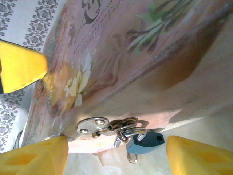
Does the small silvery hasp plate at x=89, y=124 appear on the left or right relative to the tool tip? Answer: left
